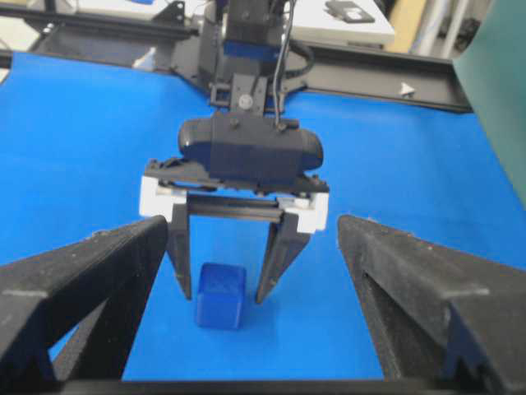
approx. length of the block seen at (x=219, y=299) (cm):
5
the block seen at (x=219, y=299) est. width (cm):
4
sensor-to-block seen at (x=219, y=299) distance (cm):
43
